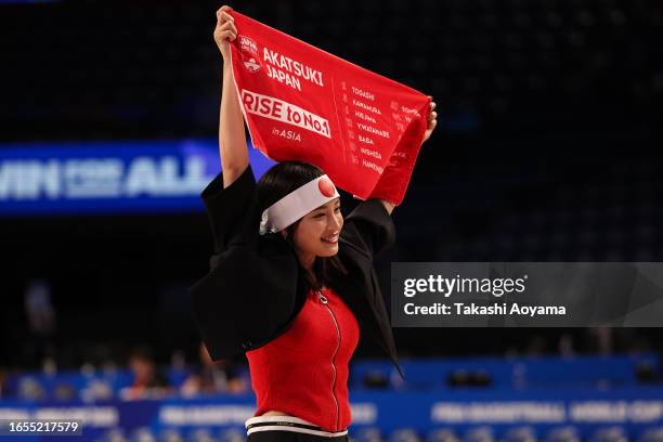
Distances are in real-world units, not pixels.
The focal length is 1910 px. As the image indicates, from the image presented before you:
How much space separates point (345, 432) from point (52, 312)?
72.0 ft

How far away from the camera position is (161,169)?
22.5 m

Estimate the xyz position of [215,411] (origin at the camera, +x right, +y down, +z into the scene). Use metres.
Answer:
(-0.82, 1.34, 13.48)

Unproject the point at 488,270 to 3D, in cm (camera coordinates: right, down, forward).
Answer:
(58, 18, 710)

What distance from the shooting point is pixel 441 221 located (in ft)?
84.1

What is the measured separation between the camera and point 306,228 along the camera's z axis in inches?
216

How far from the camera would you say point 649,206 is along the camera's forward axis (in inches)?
903

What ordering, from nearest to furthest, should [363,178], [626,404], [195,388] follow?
[363,178], [626,404], [195,388]

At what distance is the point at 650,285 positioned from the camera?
7105 millimetres

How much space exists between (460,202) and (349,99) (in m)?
19.4

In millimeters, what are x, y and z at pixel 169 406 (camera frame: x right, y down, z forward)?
(-1110, 1273, 13116)

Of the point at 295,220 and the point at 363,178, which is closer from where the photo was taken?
the point at 295,220

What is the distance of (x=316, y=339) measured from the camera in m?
5.46

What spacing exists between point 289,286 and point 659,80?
20896 millimetres

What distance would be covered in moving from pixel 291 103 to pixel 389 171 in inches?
30.0

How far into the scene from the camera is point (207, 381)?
16.1m

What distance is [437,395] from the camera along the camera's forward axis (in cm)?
1310

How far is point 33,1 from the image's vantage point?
725 inches

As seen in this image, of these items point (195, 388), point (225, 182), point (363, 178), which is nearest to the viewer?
point (225, 182)

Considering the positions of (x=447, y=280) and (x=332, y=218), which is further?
(x=447, y=280)

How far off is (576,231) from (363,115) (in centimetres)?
1674

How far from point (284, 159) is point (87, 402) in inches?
270

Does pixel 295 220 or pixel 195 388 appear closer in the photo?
pixel 295 220
